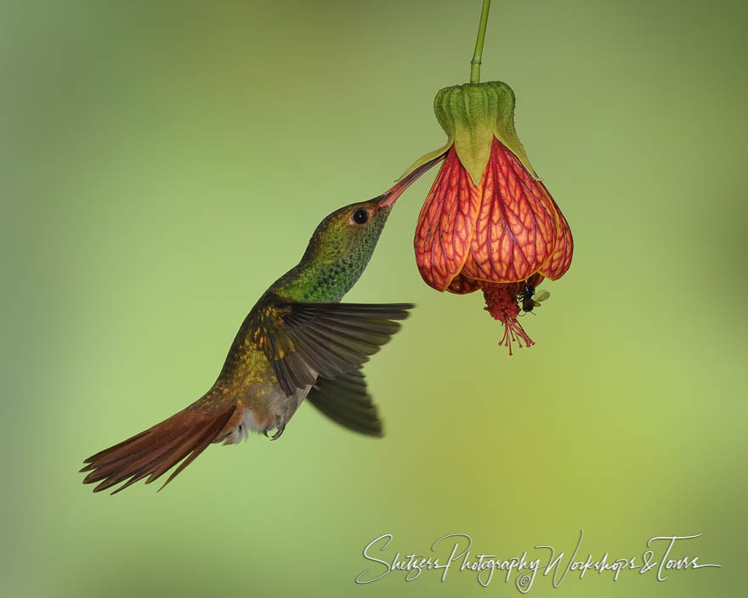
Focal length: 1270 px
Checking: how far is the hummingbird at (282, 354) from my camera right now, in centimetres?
27 centimetres
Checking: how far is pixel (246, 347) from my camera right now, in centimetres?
29 centimetres
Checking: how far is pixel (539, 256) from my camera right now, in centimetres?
24 centimetres
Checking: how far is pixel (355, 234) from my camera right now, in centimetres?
27 centimetres
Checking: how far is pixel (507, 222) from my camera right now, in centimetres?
24 centimetres
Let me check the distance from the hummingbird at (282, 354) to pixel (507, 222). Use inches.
2 inches
